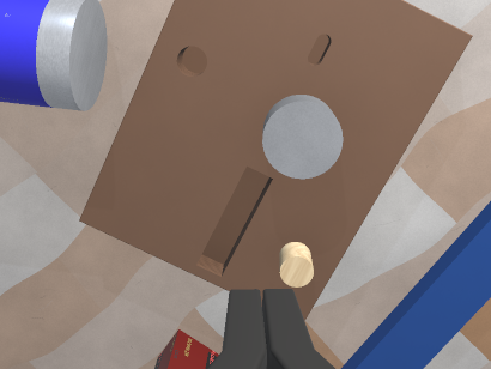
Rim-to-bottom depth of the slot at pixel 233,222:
1.5 cm
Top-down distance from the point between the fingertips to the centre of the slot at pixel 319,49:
6.9 cm
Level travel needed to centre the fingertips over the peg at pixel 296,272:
4.7 cm
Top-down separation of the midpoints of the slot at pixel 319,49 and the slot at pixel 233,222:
9.9 cm
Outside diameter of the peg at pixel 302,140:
3.7 cm
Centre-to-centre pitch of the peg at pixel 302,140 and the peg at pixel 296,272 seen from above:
6.8 cm
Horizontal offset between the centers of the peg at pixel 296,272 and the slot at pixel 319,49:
10.9 cm
